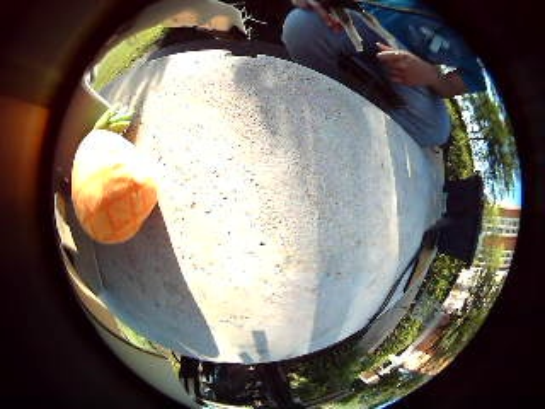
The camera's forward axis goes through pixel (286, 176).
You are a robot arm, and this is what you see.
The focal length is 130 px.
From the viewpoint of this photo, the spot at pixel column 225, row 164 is 4.5 in away.
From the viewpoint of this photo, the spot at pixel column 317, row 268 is 5.6 in away.
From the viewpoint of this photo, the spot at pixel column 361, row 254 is 6.5 in away.
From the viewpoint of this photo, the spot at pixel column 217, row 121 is 4.4 in away.
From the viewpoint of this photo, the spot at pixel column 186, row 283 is 3.8 in away.
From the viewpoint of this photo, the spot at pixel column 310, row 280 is 5.5 in away.
